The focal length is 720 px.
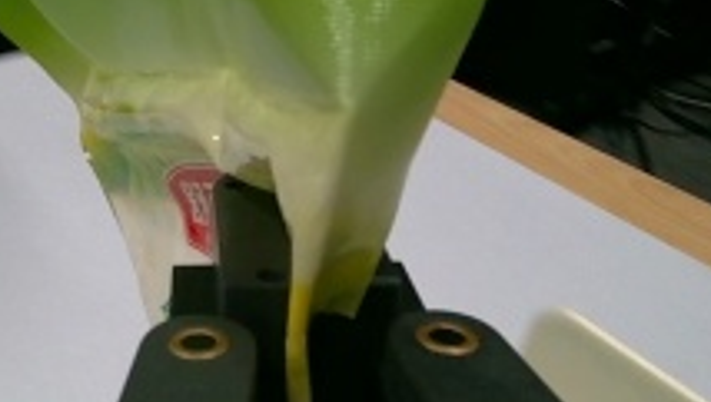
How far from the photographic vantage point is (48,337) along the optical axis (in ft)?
1.04

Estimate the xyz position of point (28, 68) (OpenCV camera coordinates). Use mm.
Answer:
(-257, -105, 532)

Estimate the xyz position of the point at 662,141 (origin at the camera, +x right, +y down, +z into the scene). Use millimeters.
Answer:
(674, -138, 1777)

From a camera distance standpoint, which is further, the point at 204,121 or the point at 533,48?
the point at 533,48

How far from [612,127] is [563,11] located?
0.33 meters

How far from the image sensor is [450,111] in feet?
1.71

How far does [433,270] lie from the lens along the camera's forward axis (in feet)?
1.22

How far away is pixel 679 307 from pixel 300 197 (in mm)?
320

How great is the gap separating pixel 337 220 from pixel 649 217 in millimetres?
391

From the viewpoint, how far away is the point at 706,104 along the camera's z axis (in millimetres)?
1880

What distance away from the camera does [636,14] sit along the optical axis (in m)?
1.80

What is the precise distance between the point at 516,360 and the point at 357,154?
0.03 m

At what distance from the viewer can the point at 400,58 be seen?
0.239ft

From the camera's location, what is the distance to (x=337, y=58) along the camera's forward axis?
0.07 m

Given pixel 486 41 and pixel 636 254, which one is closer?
pixel 636 254

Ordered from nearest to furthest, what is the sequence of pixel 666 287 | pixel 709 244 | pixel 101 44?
pixel 101 44
pixel 666 287
pixel 709 244

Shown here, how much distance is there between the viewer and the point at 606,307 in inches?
14.10

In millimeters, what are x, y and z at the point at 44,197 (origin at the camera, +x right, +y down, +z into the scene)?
(-182, -2, 401)

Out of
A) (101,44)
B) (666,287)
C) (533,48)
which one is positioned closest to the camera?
(101,44)

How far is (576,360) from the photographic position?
0.23 metres

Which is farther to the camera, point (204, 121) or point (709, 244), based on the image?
point (709, 244)

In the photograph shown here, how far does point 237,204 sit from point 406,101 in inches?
1.34

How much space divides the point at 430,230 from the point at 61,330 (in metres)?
0.20
